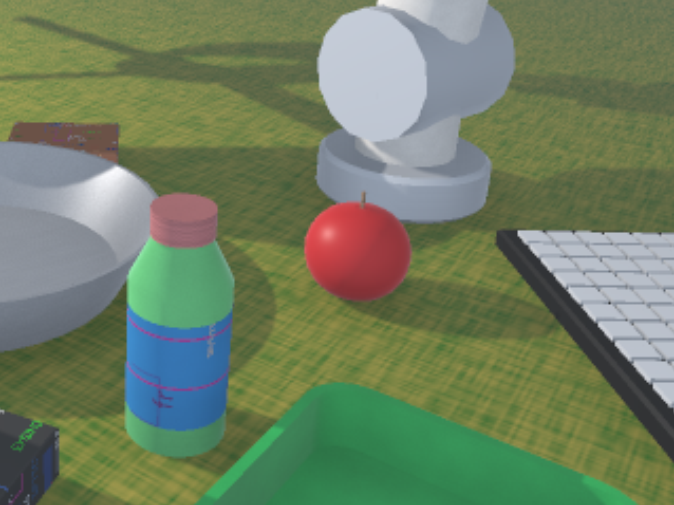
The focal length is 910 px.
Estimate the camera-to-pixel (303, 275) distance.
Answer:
60.7 centimetres
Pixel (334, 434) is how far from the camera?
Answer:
45.2 centimetres
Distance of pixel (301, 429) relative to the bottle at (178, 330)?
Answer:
7.1 centimetres
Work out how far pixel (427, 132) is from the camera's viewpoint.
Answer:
69.4 centimetres
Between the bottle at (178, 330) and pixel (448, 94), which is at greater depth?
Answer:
Pixel (448, 94)
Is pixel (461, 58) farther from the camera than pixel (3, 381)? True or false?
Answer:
True
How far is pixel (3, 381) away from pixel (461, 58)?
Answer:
38.6 centimetres
